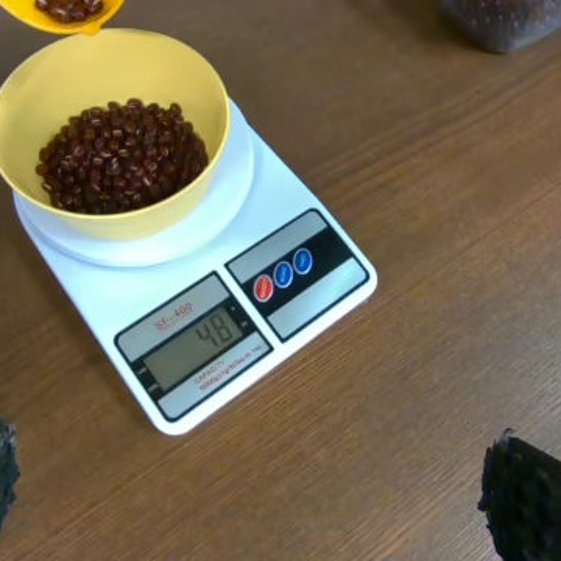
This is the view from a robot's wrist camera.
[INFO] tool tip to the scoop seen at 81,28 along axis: 16.1 centimetres
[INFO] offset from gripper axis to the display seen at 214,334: left 2.3 centimetres, then down 7.6 centimetres
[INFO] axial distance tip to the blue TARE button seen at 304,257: 20.3 centimetres
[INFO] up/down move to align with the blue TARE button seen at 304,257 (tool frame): down 4.7 centimetres
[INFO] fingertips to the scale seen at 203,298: 19.2 centimetres
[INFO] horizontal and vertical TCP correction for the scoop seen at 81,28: left 7.2 centimetres, then up 7.5 centimetres
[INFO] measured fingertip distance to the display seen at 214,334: 18.4 centimetres
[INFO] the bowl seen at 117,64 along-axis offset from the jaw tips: 24.2 centimetres
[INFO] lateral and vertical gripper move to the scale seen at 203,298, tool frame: left 3.0 centimetres, then down 6.1 centimetres
